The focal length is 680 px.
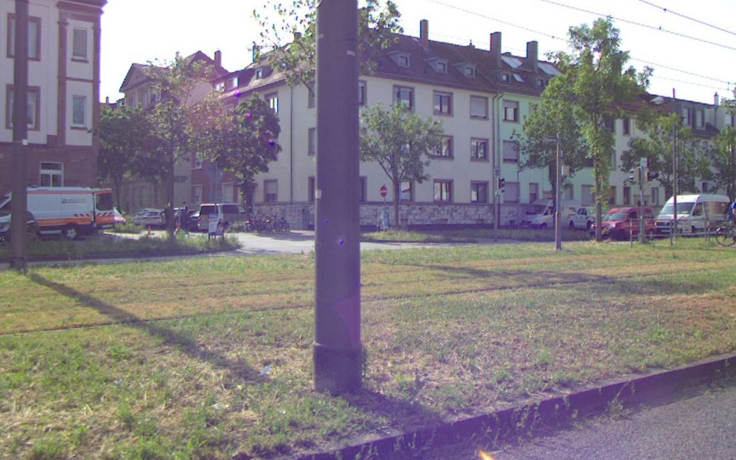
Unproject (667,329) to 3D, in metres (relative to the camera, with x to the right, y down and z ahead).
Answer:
(2.98, 0.95, 7.14)

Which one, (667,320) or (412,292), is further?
(412,292)

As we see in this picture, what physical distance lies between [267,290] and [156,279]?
2.42 meters

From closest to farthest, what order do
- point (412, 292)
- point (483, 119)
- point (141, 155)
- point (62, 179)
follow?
point (412, 292) < point (62, 179) < point (483, 119) < point (141, 155)

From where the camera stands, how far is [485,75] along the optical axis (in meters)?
54.2

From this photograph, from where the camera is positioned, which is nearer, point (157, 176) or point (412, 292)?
point (412, 292)

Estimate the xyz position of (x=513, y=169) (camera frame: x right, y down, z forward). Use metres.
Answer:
(11.45, -4.66, 54.99)

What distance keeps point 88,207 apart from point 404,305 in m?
26.6

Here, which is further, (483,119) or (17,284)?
(483,119)

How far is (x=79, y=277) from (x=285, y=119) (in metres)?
36.6

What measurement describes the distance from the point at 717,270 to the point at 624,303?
642 cm

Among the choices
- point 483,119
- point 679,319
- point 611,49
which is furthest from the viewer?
point 483,119

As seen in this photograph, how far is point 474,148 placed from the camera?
52485 millimetres

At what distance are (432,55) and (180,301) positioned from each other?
4478 cm

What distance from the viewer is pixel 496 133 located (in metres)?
53.7

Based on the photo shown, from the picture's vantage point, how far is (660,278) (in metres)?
12.4

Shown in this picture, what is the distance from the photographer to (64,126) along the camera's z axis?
33.4 m

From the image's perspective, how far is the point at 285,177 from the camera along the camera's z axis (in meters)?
47.8

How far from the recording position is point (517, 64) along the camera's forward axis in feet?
196

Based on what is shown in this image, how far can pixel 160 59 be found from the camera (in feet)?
93.0

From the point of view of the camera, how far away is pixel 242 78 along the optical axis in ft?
180

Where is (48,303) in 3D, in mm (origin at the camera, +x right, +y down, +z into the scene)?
(-4170, 933, 8552)

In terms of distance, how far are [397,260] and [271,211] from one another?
3481 cm
